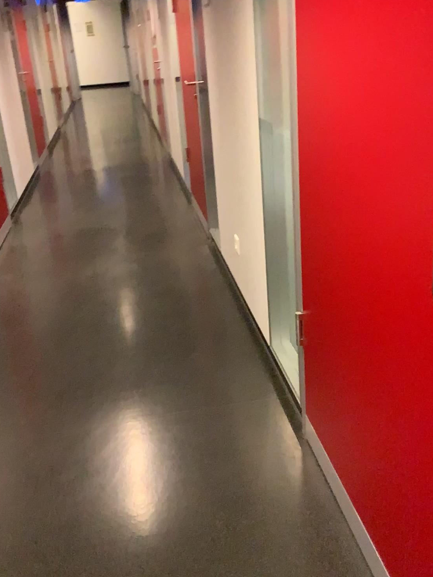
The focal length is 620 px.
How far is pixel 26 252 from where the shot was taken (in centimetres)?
444

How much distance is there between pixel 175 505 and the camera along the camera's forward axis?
1998 millimetres

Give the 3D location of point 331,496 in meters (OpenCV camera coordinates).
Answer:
(0.35, 0.64, 1.96)

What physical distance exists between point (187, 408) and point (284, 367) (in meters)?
0.42

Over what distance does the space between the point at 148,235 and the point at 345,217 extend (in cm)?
318

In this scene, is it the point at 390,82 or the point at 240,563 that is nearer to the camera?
the point at 390,82

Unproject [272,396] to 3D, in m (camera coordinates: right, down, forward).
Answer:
(0.22, 0.43, 2.53)

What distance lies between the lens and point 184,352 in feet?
9.59

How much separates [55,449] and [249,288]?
1.08 metres

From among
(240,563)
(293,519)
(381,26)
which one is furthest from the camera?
(293,519)

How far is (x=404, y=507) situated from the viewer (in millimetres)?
1408

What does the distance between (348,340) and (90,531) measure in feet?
3.23

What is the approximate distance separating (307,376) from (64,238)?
3.04 m

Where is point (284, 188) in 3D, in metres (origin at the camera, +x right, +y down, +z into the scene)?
(0.25, -0.36, 2.25)

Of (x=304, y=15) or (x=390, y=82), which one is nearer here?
(x=390, y=82)

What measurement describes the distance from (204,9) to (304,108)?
4.59 feet

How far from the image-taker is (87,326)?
10.7 ft

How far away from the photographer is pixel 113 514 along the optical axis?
1982mm

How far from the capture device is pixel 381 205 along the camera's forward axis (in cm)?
130

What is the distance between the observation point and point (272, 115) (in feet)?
7.37

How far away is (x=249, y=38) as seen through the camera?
7.92 ft

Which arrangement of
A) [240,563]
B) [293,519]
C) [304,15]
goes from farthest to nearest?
1. [293,519]
2. [240,563]
3. [304,15]

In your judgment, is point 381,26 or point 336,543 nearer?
point 381,26
